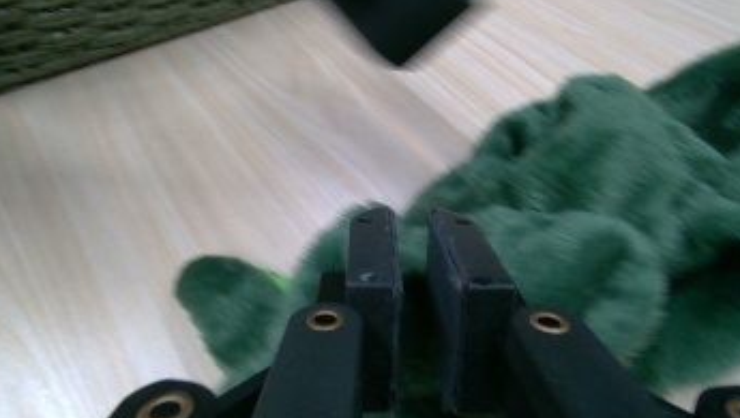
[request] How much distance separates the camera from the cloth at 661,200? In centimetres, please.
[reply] 14.8 centimetres
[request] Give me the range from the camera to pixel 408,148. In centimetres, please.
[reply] 23.9 centimetres
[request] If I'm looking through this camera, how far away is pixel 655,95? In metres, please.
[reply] 0.215 metres
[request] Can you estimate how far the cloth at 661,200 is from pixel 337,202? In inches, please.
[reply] 5.0 inches
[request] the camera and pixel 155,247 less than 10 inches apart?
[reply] Yes
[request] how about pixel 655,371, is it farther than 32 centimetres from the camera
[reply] No
